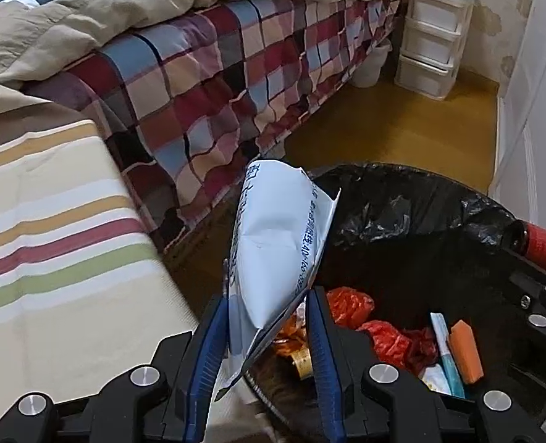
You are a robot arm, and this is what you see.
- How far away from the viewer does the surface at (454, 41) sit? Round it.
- Approx. 139 centimetres.
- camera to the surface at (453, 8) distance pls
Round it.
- Approx. 129 centimetres.
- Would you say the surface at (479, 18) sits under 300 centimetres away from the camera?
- Yes.
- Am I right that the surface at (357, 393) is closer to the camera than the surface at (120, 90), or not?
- Yes.
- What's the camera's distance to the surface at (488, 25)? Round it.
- Approx. 151 centimetres.
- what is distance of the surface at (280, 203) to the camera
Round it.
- Approx. 13 centimetres.
